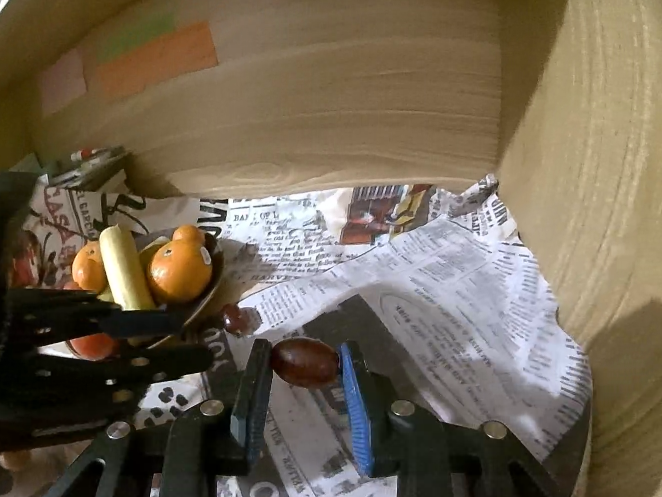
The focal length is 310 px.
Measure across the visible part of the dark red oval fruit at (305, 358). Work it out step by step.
Physical span: about 2.0 cm
Opposite edges: (305, 337), (305, 387)
Span in the image = 387 - 337 = 50 px
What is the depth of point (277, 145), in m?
0.348
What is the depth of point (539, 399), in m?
0.153
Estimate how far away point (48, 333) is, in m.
0.135
